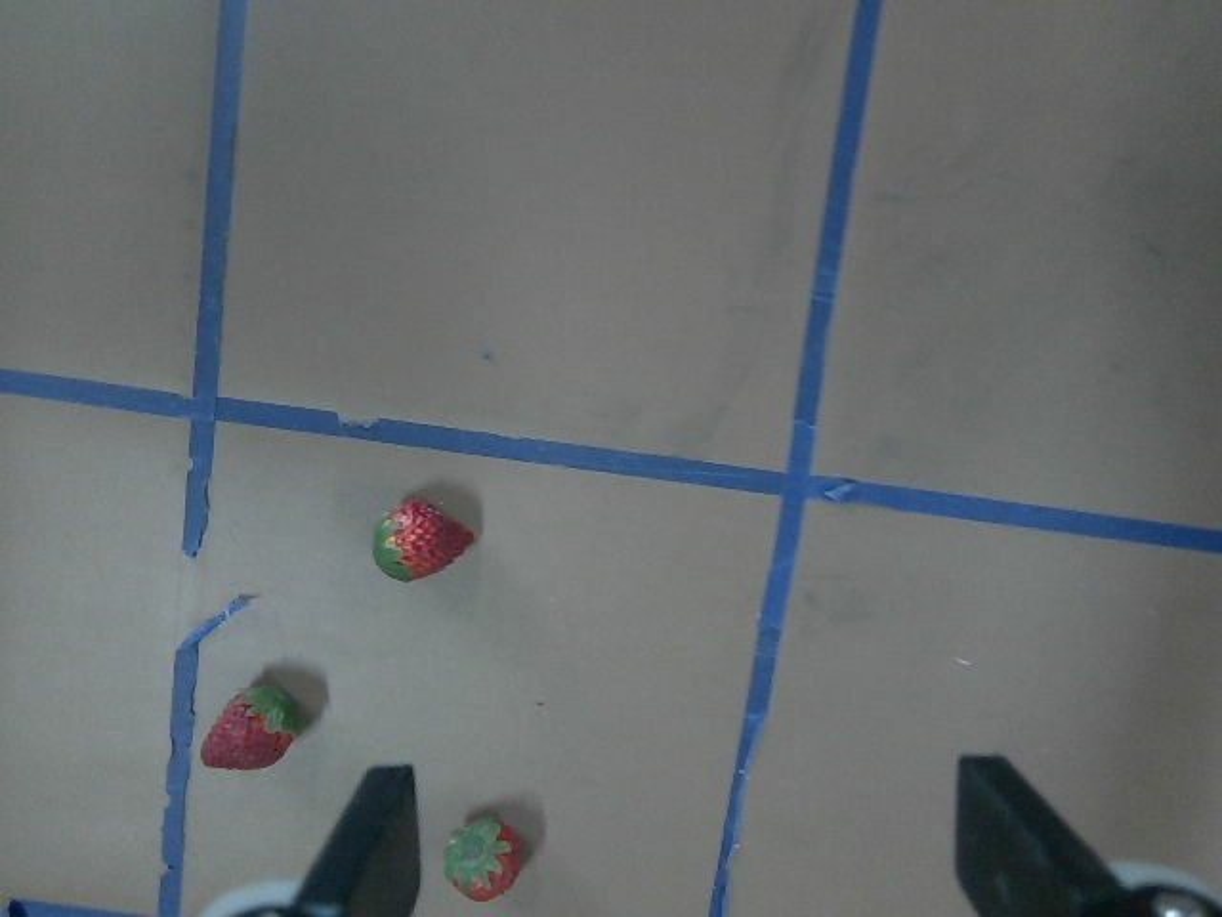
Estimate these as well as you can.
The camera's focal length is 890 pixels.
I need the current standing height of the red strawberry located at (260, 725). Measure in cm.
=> 2.8cm
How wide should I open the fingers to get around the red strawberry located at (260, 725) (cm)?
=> 3.0cm
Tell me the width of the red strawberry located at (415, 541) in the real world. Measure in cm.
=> 3.0cm
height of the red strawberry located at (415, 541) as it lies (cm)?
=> 3.0cm
